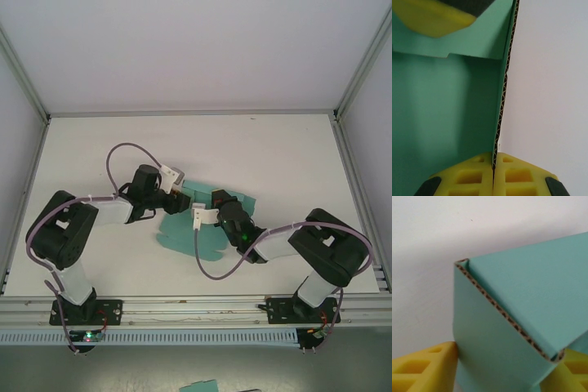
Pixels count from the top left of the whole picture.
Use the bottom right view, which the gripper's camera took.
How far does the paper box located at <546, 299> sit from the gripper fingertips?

About 48 mm.

